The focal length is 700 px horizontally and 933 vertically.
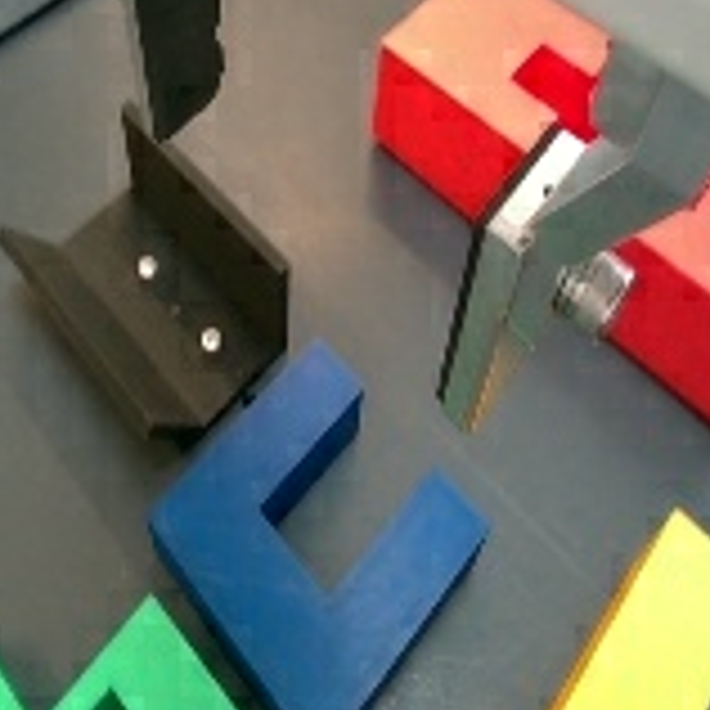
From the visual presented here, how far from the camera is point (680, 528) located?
293mm

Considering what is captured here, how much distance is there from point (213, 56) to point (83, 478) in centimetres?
19.4

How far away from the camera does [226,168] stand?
41.0 centimetres

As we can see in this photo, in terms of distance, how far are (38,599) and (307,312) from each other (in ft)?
0.551

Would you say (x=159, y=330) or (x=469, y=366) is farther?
(x=159, y=330)

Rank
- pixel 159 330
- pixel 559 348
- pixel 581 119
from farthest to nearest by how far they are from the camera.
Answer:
pixel 581 119, pixel 559 348, pixel 159 330

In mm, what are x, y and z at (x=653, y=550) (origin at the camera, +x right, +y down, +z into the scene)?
(116, 58, 287)

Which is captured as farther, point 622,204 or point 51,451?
point 51,451

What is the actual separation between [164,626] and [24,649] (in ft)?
0.227

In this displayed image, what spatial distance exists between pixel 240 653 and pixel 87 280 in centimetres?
17.7

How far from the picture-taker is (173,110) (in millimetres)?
171

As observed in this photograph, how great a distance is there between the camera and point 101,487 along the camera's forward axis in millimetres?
312

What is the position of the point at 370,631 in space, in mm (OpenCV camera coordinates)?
(6, 79, 266)

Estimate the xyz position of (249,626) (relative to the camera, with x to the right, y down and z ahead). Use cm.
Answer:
(-4.0, 7.7, 26.1)

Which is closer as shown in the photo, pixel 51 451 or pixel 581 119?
pixel 51 451

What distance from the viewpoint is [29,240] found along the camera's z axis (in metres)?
0.337

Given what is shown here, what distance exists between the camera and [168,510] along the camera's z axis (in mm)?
279

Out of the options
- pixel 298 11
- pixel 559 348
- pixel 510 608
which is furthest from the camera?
pixel 298 11

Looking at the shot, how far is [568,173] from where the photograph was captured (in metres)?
0.111

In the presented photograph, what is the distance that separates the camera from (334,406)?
1.012 ft

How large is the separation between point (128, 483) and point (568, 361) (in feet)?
0.733

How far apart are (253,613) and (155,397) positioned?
0.090 meters

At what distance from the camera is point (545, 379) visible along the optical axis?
36.4cm
